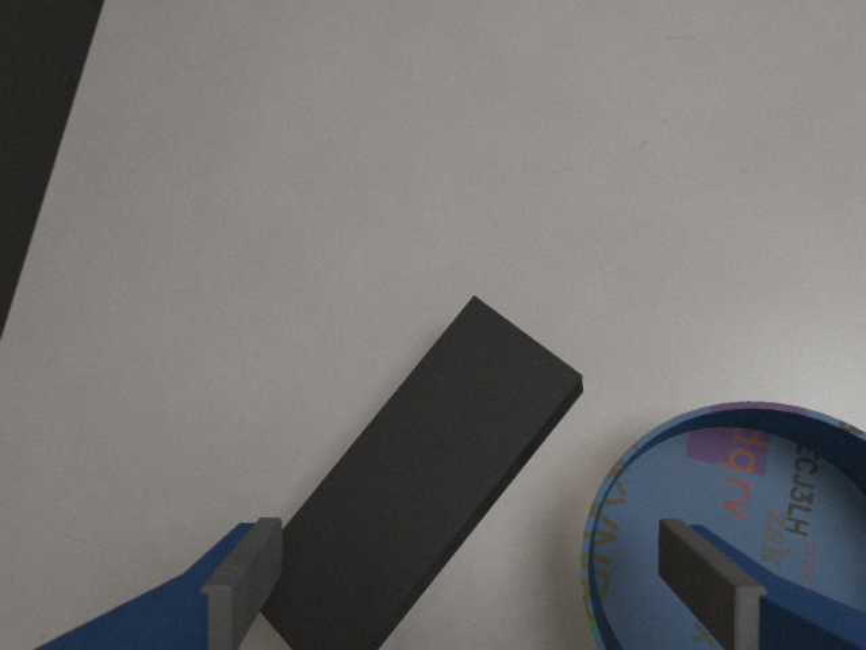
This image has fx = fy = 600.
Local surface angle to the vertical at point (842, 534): 90 degrees
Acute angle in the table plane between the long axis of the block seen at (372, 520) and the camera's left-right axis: 49 degrees
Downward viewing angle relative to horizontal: 69 degrees
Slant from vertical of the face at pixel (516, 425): 90 degrees
